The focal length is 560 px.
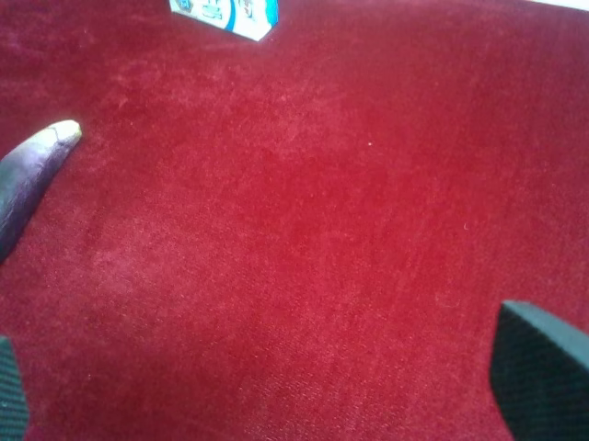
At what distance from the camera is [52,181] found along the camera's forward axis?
1.509ft

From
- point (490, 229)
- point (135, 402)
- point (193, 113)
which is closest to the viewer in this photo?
point (135, 402)

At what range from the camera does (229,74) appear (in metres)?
0.54

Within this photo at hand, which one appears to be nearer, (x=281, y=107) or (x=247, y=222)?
(x=247, y=222)

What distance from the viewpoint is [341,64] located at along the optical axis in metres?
0.54

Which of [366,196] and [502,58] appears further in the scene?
[502,58]

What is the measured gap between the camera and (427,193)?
450 mm

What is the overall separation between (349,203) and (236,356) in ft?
0.49

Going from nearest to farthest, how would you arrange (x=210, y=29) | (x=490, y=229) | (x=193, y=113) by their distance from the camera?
1. (x=490, y=229)
2. (x=193, y=113)
3. (x=210, y=29)

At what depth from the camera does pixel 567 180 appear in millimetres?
456

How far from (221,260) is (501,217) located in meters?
0.22

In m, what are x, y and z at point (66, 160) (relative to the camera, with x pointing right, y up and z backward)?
(-0.194, 0.060, -0.473)

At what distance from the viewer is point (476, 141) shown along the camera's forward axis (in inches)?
18.98

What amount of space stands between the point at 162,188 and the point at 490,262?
260 millimetres

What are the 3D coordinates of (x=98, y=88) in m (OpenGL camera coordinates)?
(-0.185, 0.133, -0.525)

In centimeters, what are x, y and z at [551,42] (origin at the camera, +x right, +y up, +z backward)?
(24.7, 18.7, -56.1)

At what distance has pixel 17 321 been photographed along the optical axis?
0.39 m

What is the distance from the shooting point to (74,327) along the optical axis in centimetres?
39.0

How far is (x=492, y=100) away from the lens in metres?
0.51

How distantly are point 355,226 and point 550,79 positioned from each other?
0.830ft

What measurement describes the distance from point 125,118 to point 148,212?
109 millimetres

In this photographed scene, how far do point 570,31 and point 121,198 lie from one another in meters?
0.46

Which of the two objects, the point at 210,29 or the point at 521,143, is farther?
the point at 210,29
